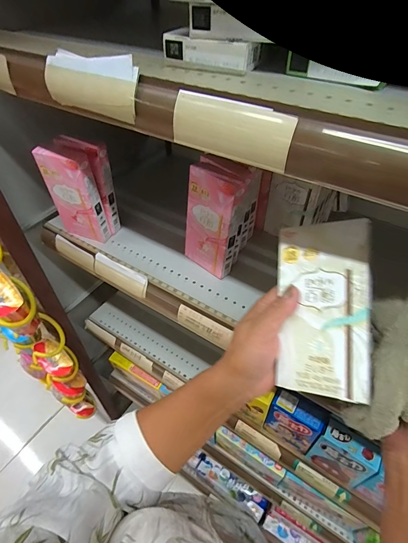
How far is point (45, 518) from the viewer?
24.8 cm

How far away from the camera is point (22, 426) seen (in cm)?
144.0

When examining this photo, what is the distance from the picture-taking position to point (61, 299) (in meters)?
0.89

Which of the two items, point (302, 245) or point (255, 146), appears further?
point (302, 245)

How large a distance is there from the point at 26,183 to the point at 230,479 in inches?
40.04

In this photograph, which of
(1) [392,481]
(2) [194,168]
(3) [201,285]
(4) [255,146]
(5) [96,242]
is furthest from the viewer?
(5) [96,242]

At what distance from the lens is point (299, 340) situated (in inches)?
12.11

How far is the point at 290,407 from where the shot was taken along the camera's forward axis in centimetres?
53.4

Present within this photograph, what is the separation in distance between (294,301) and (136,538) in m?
0.24

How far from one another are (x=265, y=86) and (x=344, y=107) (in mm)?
70

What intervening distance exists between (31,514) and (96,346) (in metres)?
0.91

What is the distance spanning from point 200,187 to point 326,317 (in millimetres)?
254

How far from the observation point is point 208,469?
1.02 m

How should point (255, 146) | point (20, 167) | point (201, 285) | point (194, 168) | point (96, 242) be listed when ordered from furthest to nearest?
point (20, 167) → point (96, 242) → point (201, 285) → point (194, 168) → point (255, 146)

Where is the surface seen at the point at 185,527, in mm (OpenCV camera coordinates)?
(-17, 228, 282)

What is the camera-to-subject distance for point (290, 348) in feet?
1.02

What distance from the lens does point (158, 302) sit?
50.4 cm

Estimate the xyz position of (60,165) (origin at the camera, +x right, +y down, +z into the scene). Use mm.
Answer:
(-215, -160, 474)

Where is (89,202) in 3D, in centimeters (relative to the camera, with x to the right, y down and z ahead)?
(-18.5, -11.2, 51.1)

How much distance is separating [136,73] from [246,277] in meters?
0.40

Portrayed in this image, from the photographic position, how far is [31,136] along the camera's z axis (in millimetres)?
623

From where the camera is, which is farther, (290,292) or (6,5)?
(6,5)

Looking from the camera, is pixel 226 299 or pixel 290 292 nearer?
pixel 290 292
